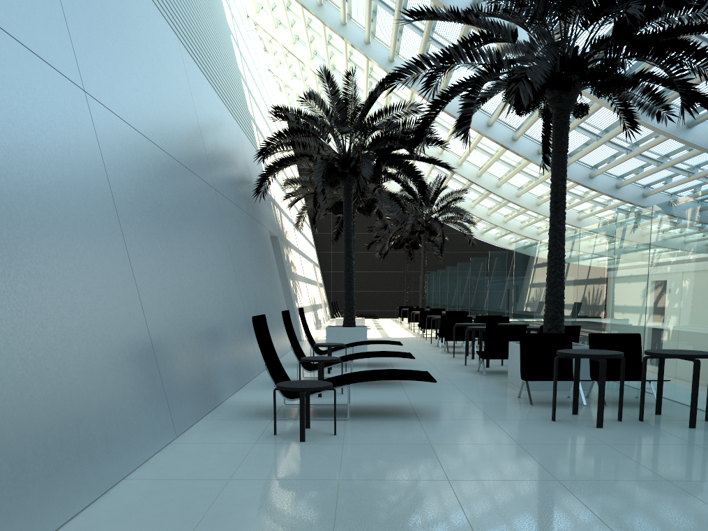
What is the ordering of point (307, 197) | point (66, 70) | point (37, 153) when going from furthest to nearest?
point (307, 197) > point (66, 70) > point (37, 153)

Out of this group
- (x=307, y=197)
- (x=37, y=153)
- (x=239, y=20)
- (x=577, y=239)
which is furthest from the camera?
(x=307, y=197)

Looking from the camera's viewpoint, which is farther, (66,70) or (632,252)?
(632,252)

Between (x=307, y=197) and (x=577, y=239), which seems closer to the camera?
(x=577, y=239)

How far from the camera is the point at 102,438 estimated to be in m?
4.23

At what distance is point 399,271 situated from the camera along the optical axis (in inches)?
1568

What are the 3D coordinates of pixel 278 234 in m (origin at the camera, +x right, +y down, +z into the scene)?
(-2.35, -0.92, 19.48)

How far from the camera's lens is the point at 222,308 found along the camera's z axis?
30.0 ft

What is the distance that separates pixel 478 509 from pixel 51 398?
2.80 metres

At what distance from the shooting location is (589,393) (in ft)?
26.5

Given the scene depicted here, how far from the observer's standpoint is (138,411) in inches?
197

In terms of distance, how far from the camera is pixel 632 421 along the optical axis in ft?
21.4

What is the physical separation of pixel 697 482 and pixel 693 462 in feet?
1.96

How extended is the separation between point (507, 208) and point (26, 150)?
27803 millimetres

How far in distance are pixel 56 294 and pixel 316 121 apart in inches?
474

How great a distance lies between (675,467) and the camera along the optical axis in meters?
4.68

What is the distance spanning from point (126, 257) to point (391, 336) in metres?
15.9

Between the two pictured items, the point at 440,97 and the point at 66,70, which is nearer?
the point at 66,70

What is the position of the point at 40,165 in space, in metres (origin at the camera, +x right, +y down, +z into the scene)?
(-2.25, -0.70, 4.57)

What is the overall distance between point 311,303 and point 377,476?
21705mm

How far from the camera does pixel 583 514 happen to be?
142 inches

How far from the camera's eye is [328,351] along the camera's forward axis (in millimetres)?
10751

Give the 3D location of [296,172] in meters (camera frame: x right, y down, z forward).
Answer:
(-3.40, -5.32, 37.31)
